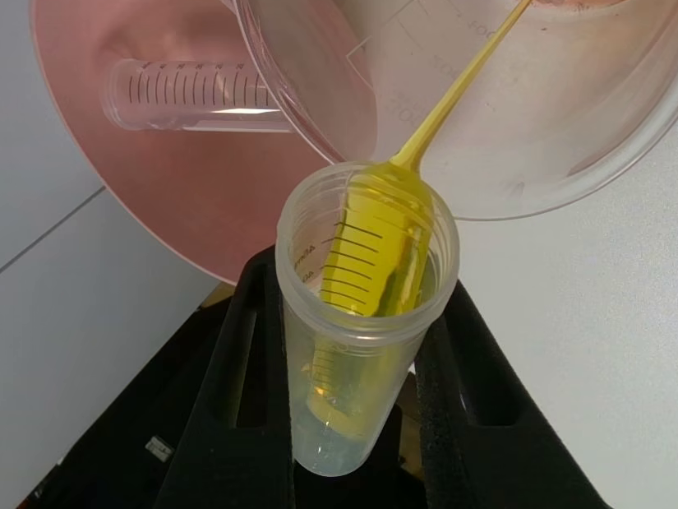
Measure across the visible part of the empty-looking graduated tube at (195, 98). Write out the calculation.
Physical span ≈ 2.7 cm
Edges: (195, 129), (196, 62)
Span in pixels = √((196 - 195)² + (129 - 62)²) = 67 px
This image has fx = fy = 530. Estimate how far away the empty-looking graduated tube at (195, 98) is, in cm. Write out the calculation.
Distance from the camera = focal length · physical span / span in pixels = 530 · 2.7 / 67 = 21.4 cm
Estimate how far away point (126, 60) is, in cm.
23.4
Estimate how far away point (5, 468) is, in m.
0.527
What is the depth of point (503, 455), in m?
0.073
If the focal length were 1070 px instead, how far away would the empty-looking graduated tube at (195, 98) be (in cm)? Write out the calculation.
Distance from the camera = focal length · physical span / span in pixels = 1070 · 2.7 / 67 = 43.1 cm
